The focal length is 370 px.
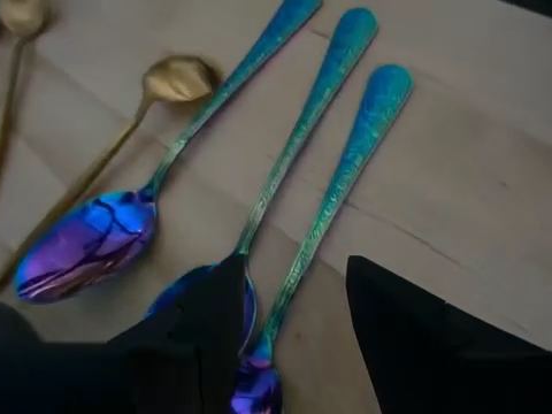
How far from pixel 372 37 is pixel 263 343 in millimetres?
149

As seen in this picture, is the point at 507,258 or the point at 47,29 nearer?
the point at 507,258

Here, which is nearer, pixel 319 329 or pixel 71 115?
pixel 319 329

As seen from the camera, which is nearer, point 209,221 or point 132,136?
point 209,221

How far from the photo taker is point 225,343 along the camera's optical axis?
7.5 centimetres

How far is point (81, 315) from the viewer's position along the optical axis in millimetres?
167

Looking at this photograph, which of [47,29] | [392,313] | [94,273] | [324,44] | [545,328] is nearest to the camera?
[392,313]

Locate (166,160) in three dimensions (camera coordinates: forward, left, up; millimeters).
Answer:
(181, 54, 23)

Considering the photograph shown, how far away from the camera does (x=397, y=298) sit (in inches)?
3.00

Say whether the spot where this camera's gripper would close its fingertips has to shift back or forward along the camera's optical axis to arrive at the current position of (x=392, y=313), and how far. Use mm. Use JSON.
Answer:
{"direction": "back", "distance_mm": 33}

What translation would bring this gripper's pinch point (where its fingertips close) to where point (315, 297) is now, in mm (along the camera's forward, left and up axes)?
(39, -8, -16)

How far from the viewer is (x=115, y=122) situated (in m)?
0.20

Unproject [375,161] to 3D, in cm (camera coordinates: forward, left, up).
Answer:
(16.2, -4.3, 2.0)

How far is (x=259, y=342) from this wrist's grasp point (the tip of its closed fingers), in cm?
5.1

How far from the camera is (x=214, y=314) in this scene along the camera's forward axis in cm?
6.8

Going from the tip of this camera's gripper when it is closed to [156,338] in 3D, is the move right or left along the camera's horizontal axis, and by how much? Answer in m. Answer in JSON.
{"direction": "left", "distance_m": 0.027}

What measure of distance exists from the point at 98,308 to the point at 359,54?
0.556 feet

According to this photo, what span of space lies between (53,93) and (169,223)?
0.383 feet

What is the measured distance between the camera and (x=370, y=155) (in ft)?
0.53

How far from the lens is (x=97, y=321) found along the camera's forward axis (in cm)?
16.5

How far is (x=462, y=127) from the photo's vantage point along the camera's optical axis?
15.8cm

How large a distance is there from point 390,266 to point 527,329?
50 millimetres

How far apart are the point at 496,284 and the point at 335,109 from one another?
0.10 meters

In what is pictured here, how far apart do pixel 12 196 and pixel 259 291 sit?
0.15 metres

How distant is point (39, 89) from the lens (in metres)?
0.22

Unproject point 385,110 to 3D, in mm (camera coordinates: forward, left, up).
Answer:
(166, -49, 43)

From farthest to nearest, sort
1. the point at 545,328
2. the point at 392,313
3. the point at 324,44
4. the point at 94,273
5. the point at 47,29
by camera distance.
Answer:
the point at 47,29 → the point at 324,44 → the point at 94,273 → the point at 545,328 → the point at 392,313
